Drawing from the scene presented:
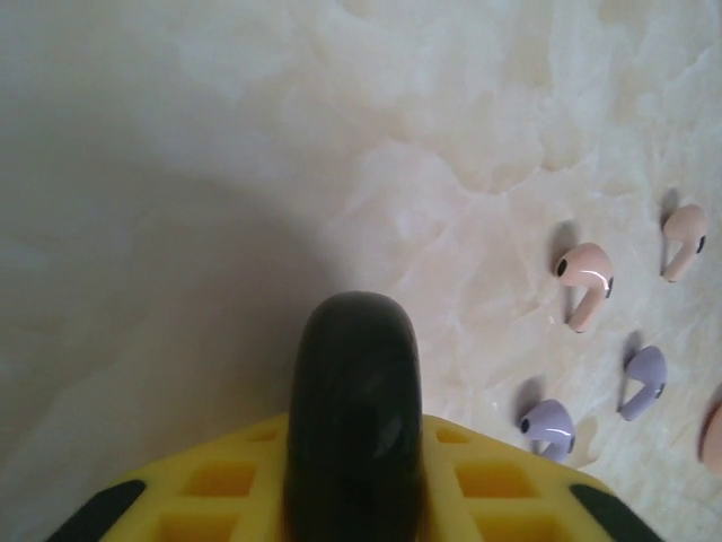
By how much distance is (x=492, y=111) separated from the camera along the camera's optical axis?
117 millimetres

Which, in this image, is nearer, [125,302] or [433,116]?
[125,302]

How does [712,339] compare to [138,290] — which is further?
[712,339]

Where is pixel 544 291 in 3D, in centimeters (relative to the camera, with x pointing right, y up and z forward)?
(6.3, -0.6, 14.5)

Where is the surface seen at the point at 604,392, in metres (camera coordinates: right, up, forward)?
(0.104, -0.049, 0.182)

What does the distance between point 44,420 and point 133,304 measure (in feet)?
0.078

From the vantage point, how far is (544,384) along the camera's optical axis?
156 millimetres

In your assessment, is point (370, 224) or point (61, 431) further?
point (370, 224)

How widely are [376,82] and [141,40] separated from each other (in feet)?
0.154

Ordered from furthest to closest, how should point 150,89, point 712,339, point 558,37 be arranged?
1. point 712,339
2. point 558,37
3. point 150,89

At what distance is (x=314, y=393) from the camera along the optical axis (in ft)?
0.200

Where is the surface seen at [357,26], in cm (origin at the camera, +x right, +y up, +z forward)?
(0.1, 5.1, 9.1)

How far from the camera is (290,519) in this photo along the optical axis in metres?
0.063

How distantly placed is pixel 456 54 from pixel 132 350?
9.7cm

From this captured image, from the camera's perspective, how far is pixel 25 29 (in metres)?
0.063

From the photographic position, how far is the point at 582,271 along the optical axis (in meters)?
0.140

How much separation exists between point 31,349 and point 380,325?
0.185 feet

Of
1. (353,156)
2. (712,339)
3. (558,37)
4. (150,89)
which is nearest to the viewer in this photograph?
(150,89)

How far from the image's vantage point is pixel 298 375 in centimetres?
6.6

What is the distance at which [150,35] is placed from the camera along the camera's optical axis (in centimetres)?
7.2

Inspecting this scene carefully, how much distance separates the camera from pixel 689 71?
17.1 cm

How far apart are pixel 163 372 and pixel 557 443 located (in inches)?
5.07

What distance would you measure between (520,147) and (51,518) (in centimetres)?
13.7
